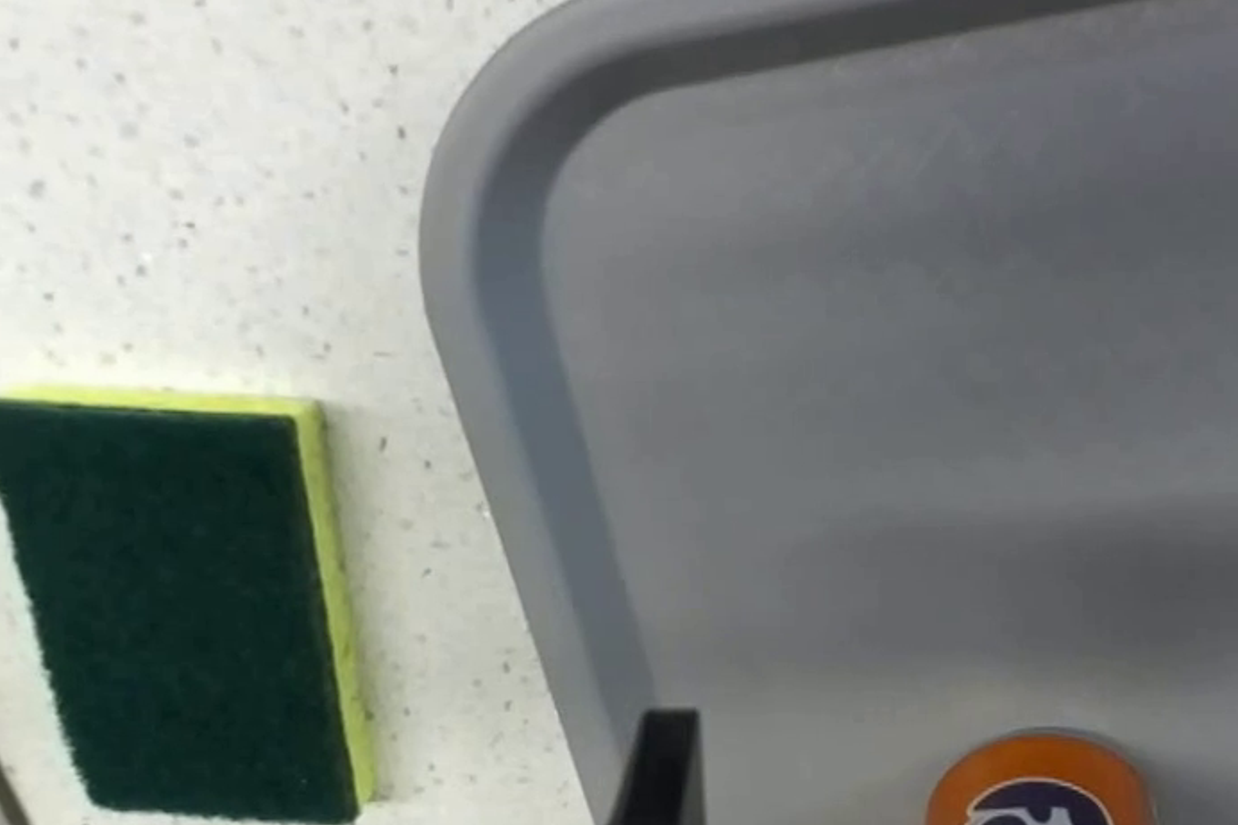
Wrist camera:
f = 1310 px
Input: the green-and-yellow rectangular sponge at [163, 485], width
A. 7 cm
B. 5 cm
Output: A
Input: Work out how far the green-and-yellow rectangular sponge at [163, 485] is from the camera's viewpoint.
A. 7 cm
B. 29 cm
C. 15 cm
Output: B
